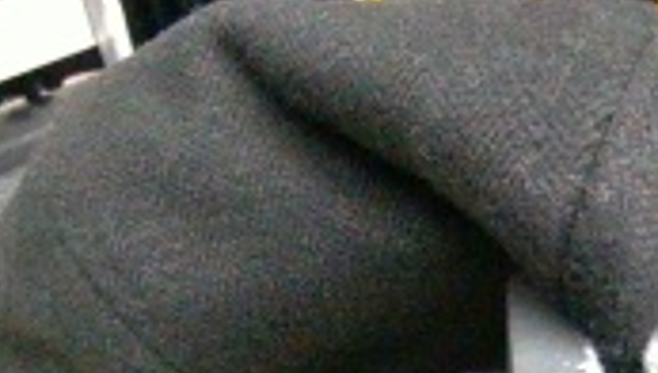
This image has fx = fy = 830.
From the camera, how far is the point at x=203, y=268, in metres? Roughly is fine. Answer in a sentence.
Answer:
Seen from the camera, the point at x=203, y=268 lies at a depth of 0.10 metres.
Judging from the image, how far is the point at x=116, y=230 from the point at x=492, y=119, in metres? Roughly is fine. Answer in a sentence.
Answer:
The direct distance between the point at x=116, y=230 and the point at x=492, y=119 works out to 0.05 metres.
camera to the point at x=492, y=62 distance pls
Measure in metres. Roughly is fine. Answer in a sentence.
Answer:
Relative to the camera, the point at x=492, y=62 sits at a depth of 0.10 metres.
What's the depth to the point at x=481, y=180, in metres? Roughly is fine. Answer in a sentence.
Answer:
In camera coordinates, the point at x=481, y=180 has a depth of 0.09 metres.
